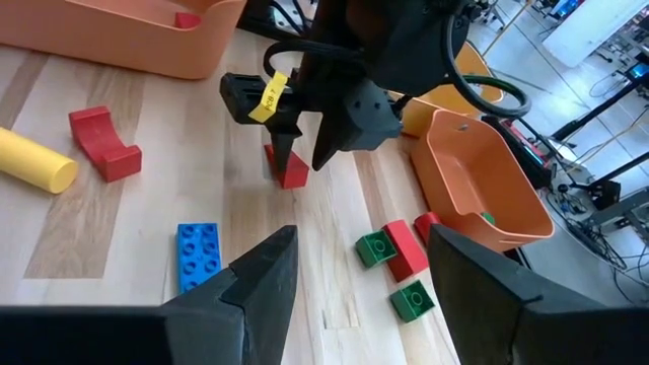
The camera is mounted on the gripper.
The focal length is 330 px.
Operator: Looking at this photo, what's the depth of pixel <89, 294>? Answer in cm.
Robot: It's roughly 23.6 centimetres from the lens.
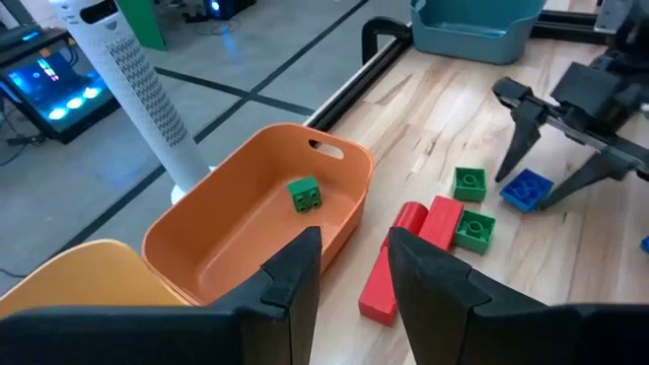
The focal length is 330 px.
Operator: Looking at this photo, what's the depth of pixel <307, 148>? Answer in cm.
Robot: It's roughly 38.6 centimetres from the lens.
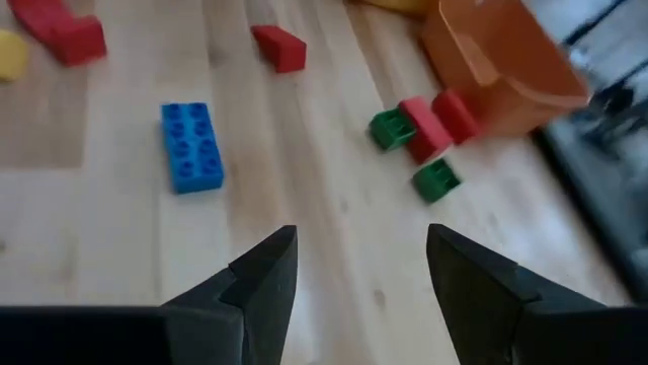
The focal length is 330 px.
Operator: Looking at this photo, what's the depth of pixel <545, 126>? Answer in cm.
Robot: It's roughly 43.0 centimetres from the lens.
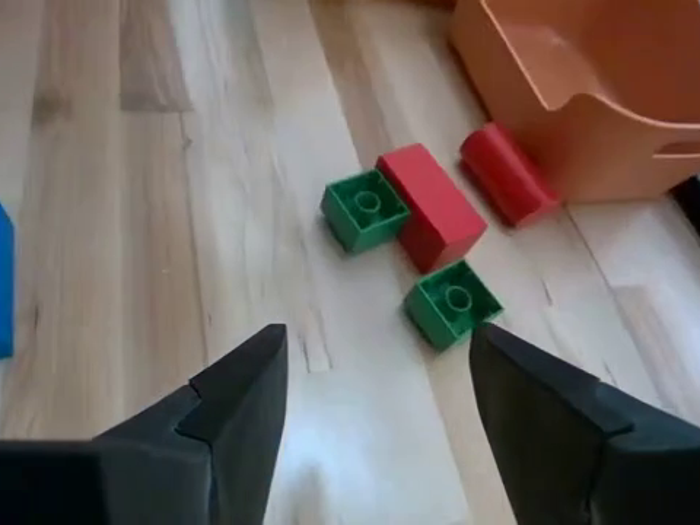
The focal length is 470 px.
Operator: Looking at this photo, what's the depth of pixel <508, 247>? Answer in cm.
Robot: It's roughly 27.6 centimetres from the lens.
